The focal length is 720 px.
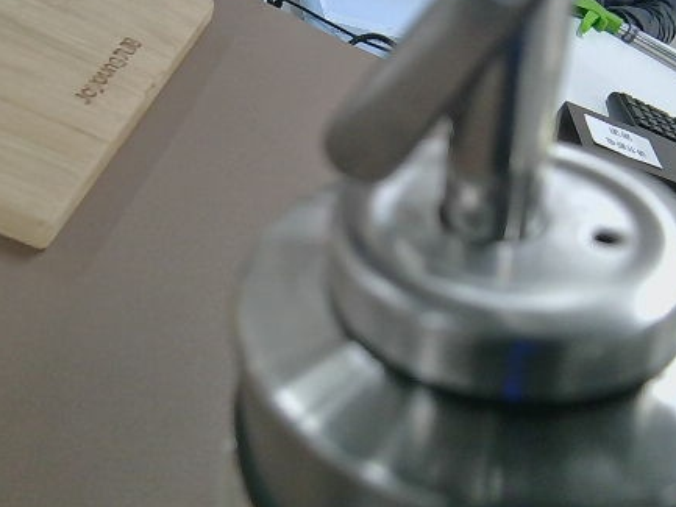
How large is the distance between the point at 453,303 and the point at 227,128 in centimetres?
33.4

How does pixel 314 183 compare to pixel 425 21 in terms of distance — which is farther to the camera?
pixel 314 183

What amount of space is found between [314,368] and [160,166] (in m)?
0.286

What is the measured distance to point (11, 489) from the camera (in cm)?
25.0

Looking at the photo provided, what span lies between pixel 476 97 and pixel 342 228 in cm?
3.4

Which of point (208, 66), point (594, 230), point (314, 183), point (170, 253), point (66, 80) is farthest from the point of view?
point (208, 66)

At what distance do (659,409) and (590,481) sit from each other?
1.6cm

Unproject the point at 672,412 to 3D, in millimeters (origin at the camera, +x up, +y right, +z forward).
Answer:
(-24, 50, 105)

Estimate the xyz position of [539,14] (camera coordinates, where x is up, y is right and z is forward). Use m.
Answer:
(0.031, 0.026, 0.093)

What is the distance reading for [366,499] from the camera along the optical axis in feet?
0.344

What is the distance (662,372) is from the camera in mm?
109

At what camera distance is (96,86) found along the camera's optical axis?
0.376m

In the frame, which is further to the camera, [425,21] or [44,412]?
[44,412]

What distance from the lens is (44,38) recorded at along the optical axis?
0.386 m

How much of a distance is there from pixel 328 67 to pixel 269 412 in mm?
425

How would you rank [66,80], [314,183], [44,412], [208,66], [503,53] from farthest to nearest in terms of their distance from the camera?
[208,66] → [314,183] → [66,80] → [44,412] → [503,53]

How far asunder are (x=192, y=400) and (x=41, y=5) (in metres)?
0.248

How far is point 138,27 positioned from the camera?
42.4 centimetres

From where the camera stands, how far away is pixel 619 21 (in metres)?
1.087

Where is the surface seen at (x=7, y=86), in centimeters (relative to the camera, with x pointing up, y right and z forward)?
(8.0, -15.8, 35.2)

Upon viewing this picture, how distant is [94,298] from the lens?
0.311 metres

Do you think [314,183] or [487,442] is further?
[314,183]

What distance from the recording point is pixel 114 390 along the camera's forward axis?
287 millimetres
